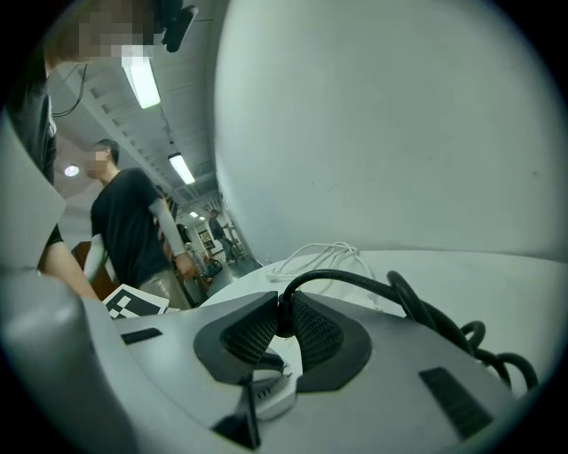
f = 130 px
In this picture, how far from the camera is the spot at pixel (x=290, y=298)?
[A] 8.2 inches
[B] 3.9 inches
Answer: [B]
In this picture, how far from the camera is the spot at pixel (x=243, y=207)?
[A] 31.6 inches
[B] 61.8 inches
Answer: [B]
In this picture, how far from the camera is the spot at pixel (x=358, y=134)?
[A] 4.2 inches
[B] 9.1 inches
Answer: [B]
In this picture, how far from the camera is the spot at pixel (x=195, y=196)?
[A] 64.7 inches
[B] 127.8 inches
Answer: [B]
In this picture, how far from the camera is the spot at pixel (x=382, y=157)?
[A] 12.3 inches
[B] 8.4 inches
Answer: [B]
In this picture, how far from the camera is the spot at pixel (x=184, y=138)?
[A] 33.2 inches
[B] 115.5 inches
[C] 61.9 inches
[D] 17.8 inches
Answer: [C]
